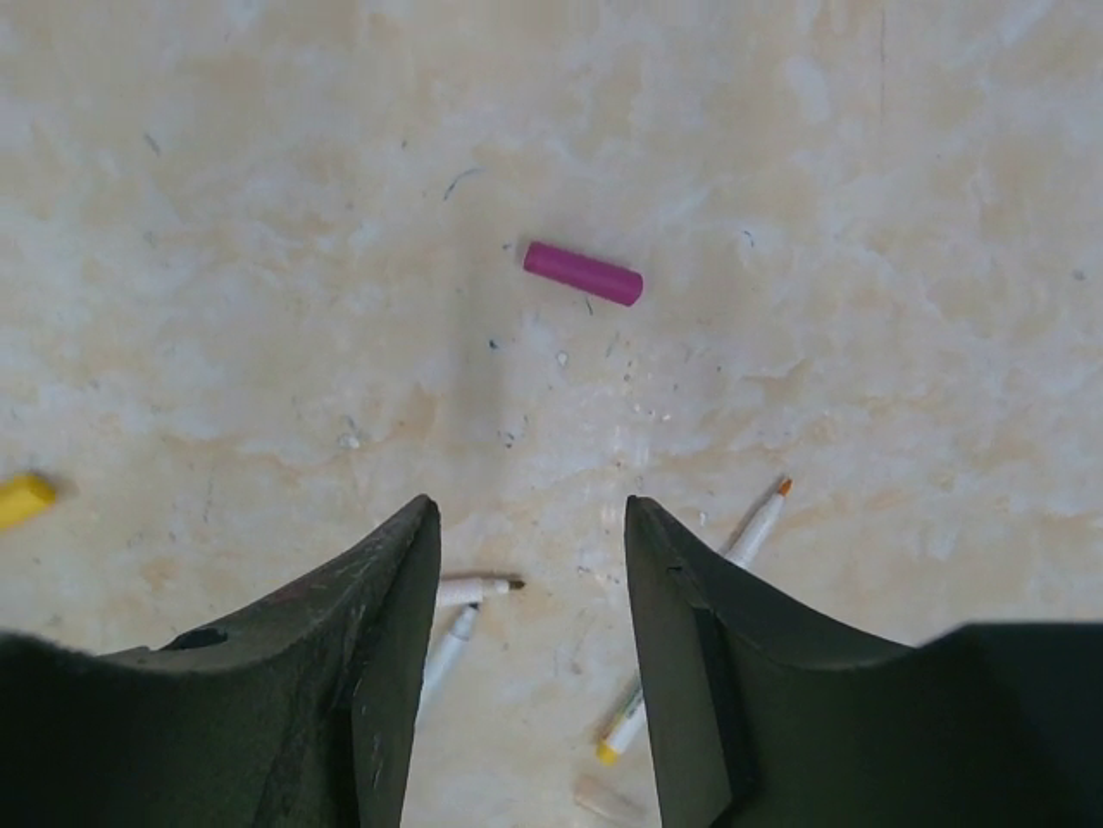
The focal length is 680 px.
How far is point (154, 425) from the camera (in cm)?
24.0
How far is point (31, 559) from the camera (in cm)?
24.2
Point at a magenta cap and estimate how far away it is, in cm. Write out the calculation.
Pixel: (614, 283)
Opposite edges: (527, 254), (641, 292)
Apparent size = √((641 − 527)² + (292 − 254)²) = 120 px
Real size ≈ 4.2 cm
Depth = focal length × real size ÷ apparent size = 680 × 4.2 ÷ 120 = 23.8 cm
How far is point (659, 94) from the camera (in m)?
0.241
